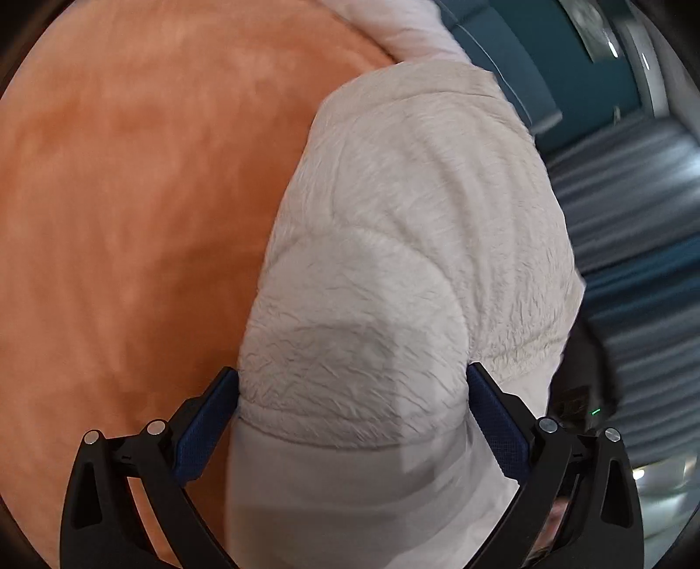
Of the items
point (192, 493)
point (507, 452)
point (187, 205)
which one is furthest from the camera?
point (187, 205)

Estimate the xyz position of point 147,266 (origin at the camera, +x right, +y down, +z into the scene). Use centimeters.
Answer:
(-10.8, -1.5, 11.4)

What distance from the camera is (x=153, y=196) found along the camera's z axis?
4.80 inches

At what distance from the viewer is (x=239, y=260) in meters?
0.154

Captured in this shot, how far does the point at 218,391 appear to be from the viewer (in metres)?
0.086

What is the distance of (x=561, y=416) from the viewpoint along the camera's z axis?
256 mm

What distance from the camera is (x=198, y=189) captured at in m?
0.144

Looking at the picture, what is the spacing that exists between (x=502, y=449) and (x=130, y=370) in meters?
0.158

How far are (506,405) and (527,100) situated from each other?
2.031 m

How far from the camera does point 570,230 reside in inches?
52.47

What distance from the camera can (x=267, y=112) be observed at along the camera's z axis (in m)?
0.199

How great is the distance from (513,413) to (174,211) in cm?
18.8

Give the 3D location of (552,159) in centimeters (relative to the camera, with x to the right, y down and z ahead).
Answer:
(163.9, -110.7, 156.5)

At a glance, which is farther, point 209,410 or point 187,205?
point 187,205

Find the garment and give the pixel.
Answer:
(393,244)

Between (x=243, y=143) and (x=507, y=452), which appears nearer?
(x=507, y=452)

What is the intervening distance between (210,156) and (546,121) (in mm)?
2147

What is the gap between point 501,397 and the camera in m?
0.078
